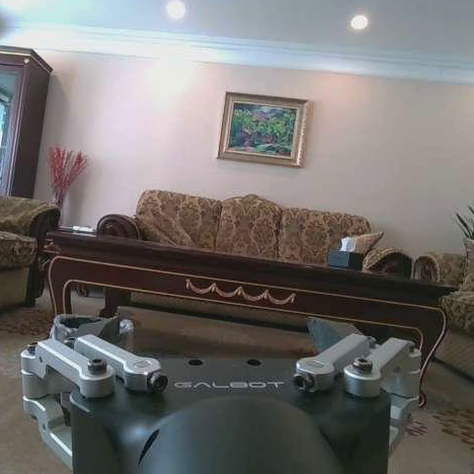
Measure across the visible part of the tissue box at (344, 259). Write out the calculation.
Actual span ≈ 15.8 cm
Edges: (327, 257), (361, 261)
Span in the image = sqrt((361 - 327)^2 + (261 - 257)^2) = 34 px
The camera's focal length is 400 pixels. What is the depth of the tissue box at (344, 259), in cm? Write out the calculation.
Depth = focal length * actual span / span in the image = 400 * 15.8 / 34 = 185.9 cm
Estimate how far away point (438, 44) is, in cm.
337.2
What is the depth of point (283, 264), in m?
1.57
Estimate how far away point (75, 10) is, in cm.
359.4
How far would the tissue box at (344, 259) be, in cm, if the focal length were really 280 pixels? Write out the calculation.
Depth = focal length * actual span / span in the image = 280 * 15.8 / 34 = 130.1 cm
